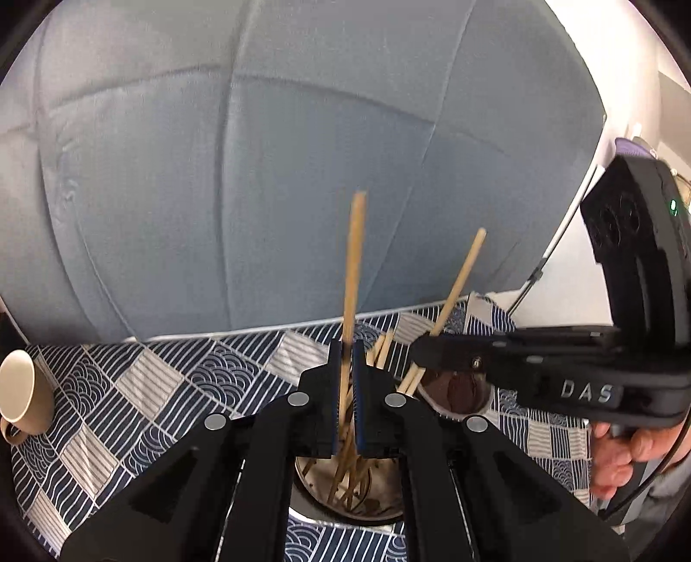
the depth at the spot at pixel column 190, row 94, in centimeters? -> Approx. 13.9 centimeters
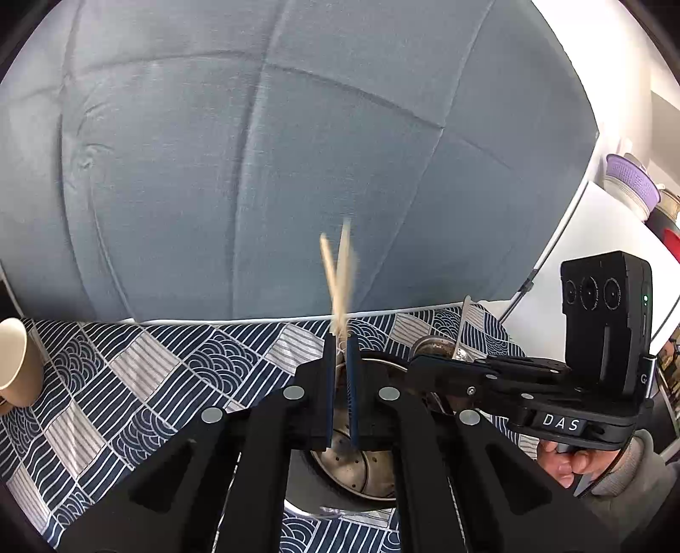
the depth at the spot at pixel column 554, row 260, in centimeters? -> Approx. 61.9 centimeters
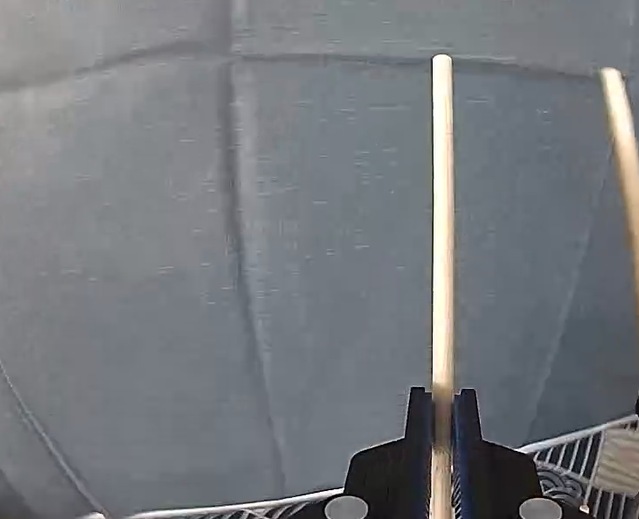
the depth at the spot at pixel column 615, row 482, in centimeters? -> Approx. 37.9 centimeters
